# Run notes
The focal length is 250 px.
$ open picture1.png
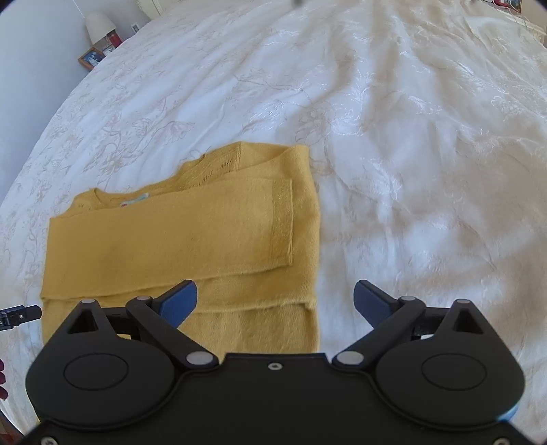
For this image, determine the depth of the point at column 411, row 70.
Maybe 10.5 in.

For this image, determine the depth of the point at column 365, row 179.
Looks like 8.5 in.

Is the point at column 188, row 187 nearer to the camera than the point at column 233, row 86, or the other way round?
That's the point at column 188, row 187.

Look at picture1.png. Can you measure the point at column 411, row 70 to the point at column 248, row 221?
Roughly 11.8 in.

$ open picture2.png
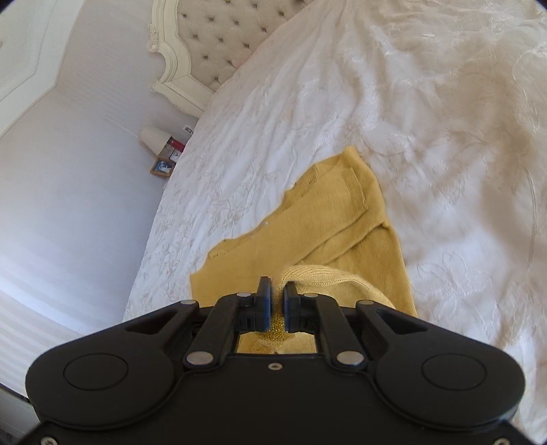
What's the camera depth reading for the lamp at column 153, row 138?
Looks like 70.6 in.

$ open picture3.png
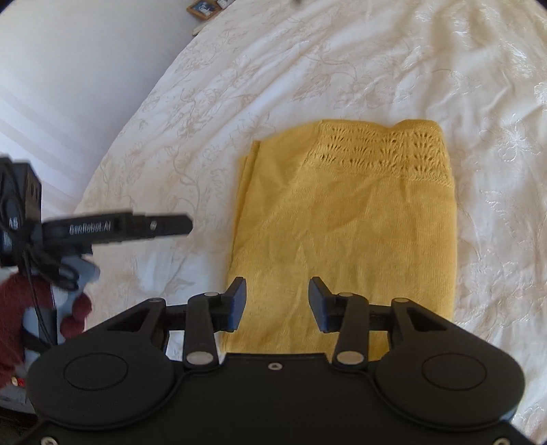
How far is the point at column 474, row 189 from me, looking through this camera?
6.9 in.

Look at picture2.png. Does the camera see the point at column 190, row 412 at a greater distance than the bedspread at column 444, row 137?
No

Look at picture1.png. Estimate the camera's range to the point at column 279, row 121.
Roughly 10.9 in.

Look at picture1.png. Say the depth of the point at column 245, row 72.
Somewhere near 13.5 in.

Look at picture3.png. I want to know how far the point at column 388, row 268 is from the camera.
Estimated at 7.2 in.

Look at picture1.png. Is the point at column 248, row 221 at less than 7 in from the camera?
No

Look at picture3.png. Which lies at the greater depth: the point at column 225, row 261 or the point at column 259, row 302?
The point at column 225, row 261 is more distant.

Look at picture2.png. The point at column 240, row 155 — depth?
The camera is 27.7 in from the point at column 240, row 155.

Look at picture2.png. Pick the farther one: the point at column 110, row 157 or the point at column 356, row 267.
That's the point at column 110, row 157.

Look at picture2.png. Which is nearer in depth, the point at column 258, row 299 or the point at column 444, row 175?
The point at column 258, row 299, I think.

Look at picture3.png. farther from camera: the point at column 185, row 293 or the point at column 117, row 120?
The point at column 117, row 120 sits farther back.

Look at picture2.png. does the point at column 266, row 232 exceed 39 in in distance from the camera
No

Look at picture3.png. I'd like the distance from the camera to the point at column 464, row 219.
The camera is 6.8 in from the point at column 464, row 219.

